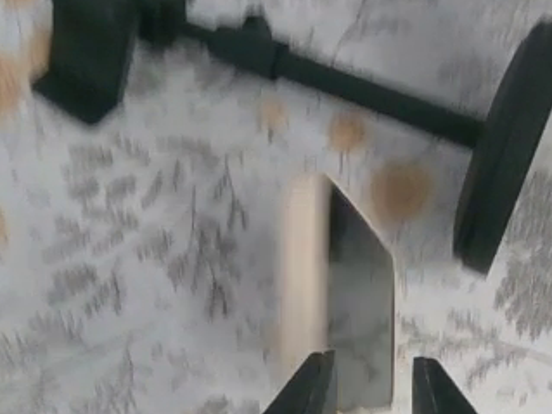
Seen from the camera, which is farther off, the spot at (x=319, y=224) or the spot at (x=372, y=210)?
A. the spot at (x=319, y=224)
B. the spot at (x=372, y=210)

B. the spot at (x=372, y=210)

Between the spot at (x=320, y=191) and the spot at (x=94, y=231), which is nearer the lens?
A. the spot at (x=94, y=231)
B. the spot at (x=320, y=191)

B. the spot at (x=320, y=191)

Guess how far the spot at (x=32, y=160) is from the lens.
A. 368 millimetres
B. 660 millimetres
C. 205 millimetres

A. 368 millimetres

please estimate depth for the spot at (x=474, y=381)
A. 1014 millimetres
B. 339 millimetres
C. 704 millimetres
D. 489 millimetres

B. 339 millimetres

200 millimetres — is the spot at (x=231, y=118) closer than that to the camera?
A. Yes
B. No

B. No

